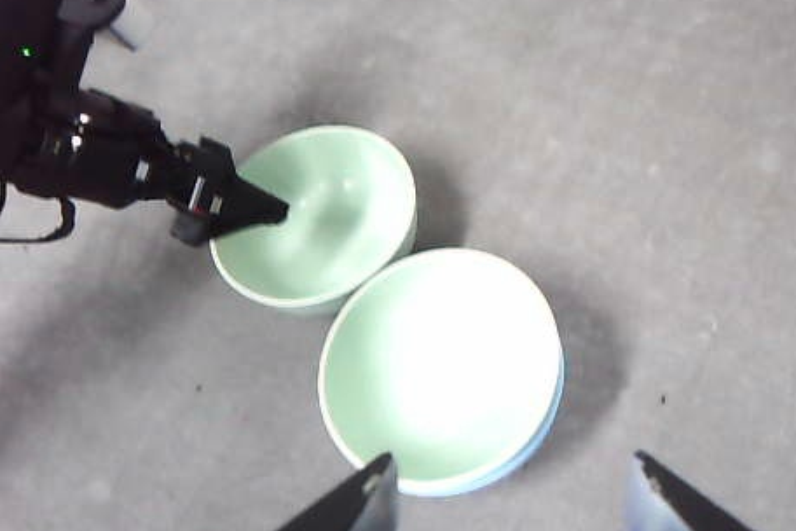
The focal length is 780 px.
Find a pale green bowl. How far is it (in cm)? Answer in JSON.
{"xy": [344, 182], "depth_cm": 54.3}
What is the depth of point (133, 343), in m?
0.547
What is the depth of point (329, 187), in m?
0.545
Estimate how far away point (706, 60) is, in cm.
57.1
